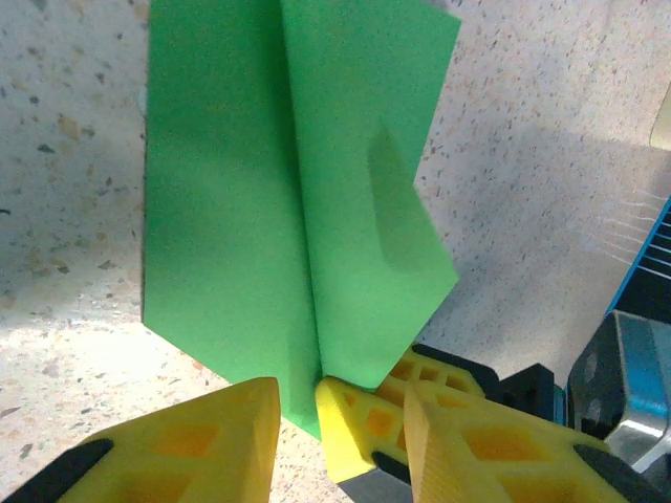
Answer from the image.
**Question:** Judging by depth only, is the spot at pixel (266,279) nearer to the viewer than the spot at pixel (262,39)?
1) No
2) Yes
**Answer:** 1

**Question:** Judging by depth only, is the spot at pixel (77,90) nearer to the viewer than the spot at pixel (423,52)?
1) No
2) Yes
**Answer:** 2

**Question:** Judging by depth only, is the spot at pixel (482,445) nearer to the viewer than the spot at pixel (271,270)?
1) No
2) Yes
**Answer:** 2

